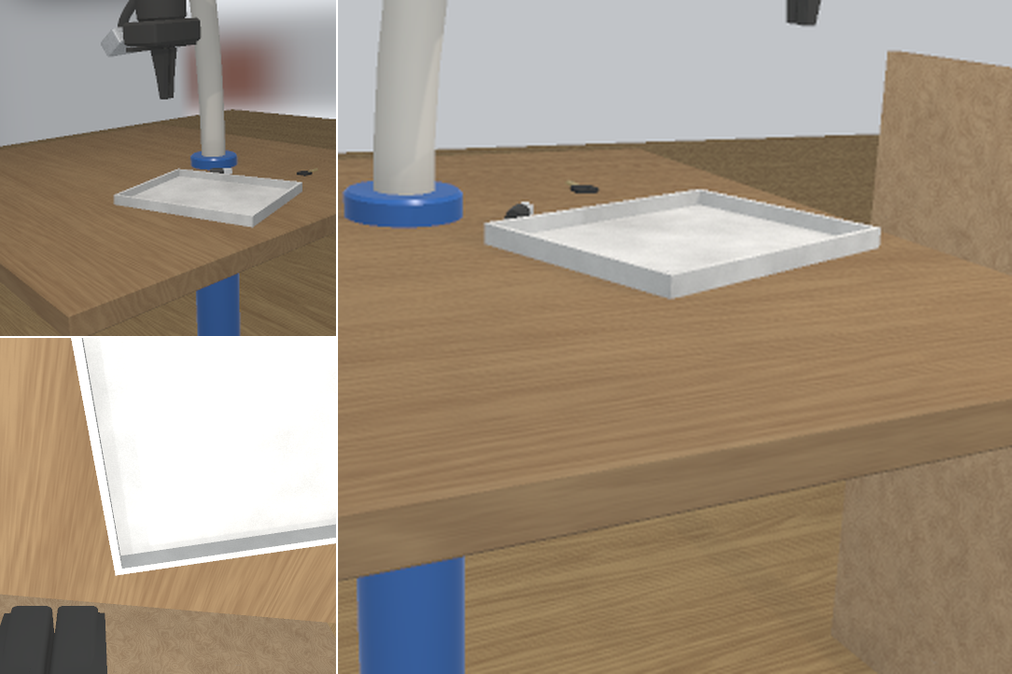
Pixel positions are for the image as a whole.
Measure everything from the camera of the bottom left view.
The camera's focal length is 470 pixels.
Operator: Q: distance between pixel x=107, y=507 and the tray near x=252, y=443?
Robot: The Euclidean distance from pixel x=107, y=507 to the tray near x=252, y=443 measures 8.5cm.
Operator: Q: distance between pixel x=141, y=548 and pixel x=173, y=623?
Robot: The Euclidean distance from pixel x=141, y=548 to pixel x=173, y=623 measures 52.5cm.
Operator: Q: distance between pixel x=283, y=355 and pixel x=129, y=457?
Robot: The Euclidean distance from pixel x=283, y=355 to pixel x=129, y=457 measures 9.2cm.
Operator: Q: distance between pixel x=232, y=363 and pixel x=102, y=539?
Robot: The Euclidean distance from pixel x=232, y=363 to pixel x=102, y=539 measures 12.5cm.
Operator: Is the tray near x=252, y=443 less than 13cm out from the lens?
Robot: No
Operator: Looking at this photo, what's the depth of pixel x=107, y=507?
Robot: From the lens, pixel x=107, y=507 is about 25.5cm away.
